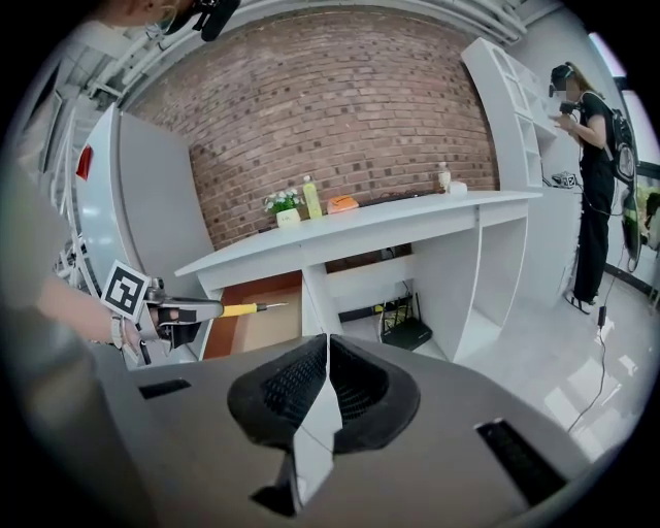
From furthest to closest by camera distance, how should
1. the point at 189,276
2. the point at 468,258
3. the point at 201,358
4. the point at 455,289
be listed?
the point at 189,276
the point at 455,289
the point at 468,258
the point at 201,358

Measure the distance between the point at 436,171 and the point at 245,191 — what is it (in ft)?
3.86

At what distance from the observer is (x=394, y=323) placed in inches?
34.83

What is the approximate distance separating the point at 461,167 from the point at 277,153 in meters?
1.18

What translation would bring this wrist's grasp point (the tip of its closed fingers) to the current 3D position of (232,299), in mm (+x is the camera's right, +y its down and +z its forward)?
(-320, 78, 361)

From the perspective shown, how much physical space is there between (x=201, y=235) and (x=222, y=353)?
2.355 feet

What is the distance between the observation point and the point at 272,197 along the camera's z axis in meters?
0.73

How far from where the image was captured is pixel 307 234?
288 millimetres

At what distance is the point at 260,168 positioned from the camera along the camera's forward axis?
2.536 feet

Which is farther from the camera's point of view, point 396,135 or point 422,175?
point 422,175

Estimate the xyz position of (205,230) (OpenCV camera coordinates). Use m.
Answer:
(-0.750, -0.182, 0.790)

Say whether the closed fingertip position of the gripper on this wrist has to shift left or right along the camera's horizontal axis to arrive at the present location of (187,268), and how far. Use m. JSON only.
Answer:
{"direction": "left", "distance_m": 0.350}

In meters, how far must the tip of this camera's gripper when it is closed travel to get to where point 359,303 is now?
0.93

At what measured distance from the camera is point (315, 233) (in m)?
0.29

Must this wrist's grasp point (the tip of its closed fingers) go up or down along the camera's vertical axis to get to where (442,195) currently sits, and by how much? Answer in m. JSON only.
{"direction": "up", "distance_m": 0.353}

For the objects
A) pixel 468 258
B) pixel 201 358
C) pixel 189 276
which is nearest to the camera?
pixel 201 358

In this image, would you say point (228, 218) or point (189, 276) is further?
point (228, 218)

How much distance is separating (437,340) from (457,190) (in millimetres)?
780

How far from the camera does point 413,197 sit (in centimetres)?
72.6

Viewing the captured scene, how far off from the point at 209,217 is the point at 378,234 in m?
1.04

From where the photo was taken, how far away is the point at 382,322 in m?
0.91

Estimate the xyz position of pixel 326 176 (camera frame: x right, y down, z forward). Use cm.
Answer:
(-1.9, -46.5, 80.5)

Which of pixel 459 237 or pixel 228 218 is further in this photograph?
pixel 228 218

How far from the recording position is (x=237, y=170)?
0.77 metres

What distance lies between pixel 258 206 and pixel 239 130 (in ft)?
1.61

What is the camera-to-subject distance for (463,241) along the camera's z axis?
423 millimetres

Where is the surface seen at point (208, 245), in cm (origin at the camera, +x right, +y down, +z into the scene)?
(-72.9, -8.8, 80.1)
